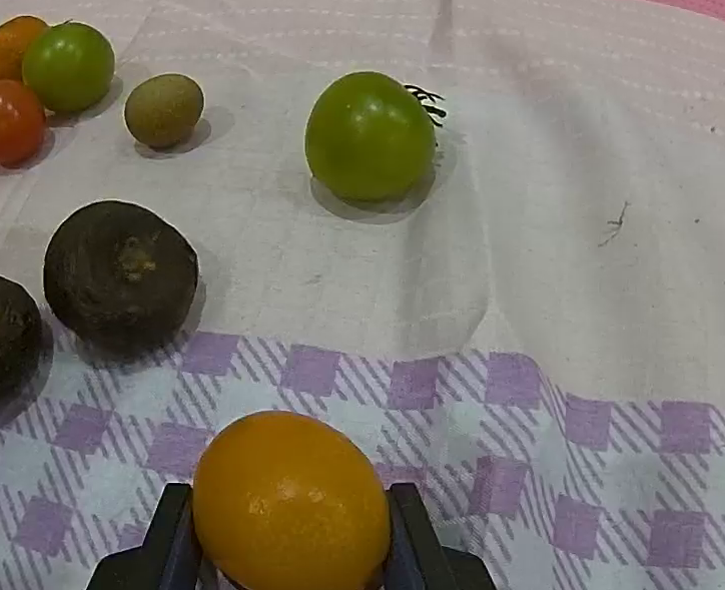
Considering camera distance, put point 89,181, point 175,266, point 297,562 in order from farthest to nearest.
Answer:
1. point 89,181
2. point 175,266
3. point 297,562

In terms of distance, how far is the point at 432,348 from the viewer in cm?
14.5

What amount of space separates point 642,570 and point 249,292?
115 mm

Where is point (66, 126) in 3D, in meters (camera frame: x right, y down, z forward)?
(-0.108, -0.065, 0.206)

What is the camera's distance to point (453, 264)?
0.161 m

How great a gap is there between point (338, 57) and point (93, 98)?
0.309 feet

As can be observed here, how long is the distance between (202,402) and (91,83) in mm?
138

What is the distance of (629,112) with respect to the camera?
0.669 feet

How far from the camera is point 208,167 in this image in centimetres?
18.7

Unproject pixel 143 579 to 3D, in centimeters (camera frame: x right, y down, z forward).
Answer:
(-3.1, 4.1, 7.8)

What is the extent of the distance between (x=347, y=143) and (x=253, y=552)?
0.107 metres

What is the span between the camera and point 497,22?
0.241 meters

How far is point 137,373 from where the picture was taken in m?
0.141

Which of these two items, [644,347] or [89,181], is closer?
[644,347]

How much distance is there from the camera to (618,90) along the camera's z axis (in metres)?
0.213

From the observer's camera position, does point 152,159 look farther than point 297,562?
Yes

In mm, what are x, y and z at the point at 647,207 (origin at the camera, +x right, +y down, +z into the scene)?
(88, -28, 174)

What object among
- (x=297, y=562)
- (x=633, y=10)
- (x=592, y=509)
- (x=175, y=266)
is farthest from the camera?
(x=633, y=10)

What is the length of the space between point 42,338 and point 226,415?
0.177ft

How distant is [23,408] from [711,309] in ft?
0.603

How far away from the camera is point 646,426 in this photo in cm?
13.1

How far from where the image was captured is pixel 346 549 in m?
0.097

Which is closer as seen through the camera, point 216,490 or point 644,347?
point 216,490
